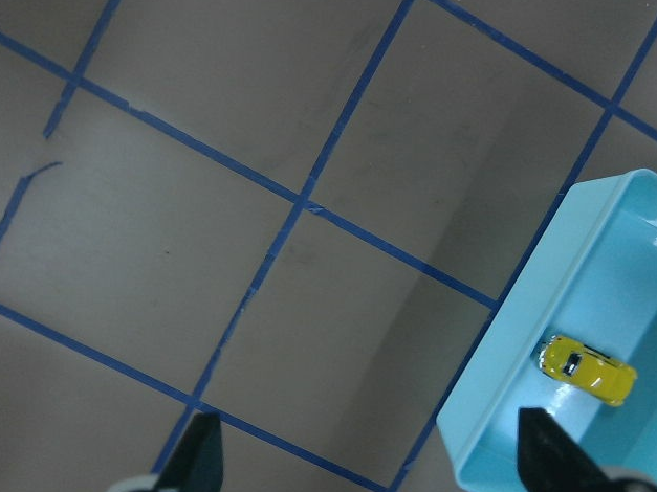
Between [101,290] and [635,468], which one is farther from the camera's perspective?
[635,468]

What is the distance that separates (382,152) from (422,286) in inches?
5.76

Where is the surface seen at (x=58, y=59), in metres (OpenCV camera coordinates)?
(-0.259, -0.179, 0.463)

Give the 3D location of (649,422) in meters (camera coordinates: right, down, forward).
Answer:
(0.363, 0.200, 0.543)

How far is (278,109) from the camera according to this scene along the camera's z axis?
48.0 centimetres

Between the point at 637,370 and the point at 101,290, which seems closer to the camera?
the point at 101,290

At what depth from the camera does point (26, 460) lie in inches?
20.21

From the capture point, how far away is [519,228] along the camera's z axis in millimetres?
507

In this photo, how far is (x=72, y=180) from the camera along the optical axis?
18.86 inches

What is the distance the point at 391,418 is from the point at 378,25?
1.341 feet

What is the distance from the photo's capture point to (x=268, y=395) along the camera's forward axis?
0.517 metres

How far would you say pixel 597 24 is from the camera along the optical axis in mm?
484

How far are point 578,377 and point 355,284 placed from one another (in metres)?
0.248

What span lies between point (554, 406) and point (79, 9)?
0.638 metres

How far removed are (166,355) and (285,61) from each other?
12.72 inches

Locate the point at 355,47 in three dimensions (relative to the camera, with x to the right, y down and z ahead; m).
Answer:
(0.027, -0.196, 0.476)

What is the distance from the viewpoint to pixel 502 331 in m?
0.479

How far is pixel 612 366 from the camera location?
0.494 m

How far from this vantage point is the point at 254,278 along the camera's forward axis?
501 mm

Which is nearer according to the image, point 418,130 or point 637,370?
point 418,130

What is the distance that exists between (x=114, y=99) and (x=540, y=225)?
1.473ft
